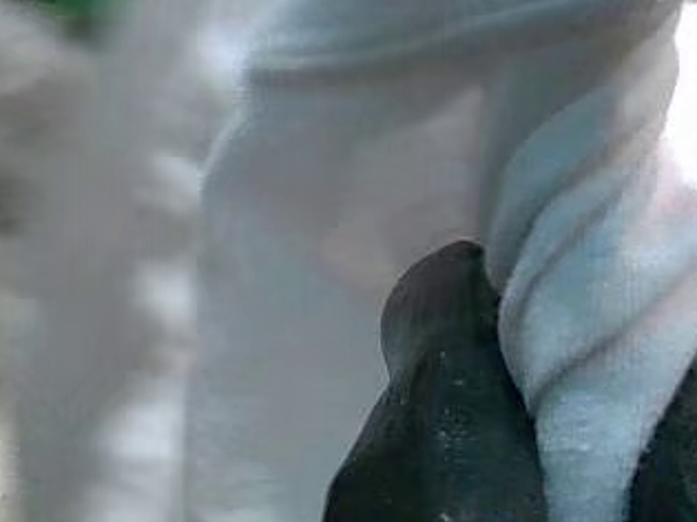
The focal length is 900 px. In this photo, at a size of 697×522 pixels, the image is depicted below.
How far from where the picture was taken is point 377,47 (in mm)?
89

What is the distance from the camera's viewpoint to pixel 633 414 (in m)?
0.060

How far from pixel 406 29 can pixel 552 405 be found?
40mm

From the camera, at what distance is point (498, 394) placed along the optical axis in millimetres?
64

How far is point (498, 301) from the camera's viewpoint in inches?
2.82

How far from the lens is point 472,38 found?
0.255 feet

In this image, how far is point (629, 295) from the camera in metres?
0.061

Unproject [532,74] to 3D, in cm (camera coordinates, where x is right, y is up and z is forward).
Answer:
(1.5, 1.5, 7.3)

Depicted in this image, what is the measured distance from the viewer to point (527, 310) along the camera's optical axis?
0.066 m

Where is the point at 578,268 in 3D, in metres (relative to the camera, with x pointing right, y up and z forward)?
(0.016, -0.001, 0.063)

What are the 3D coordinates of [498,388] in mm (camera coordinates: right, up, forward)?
(11, -9, 64)

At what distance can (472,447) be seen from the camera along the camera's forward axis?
0.195ft

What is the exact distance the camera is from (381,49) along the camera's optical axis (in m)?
0.089
